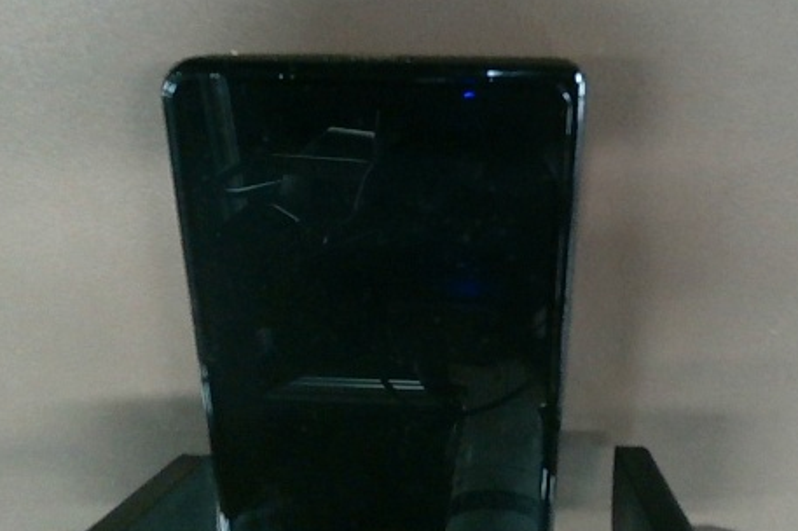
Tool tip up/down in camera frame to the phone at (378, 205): up
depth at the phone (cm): 11
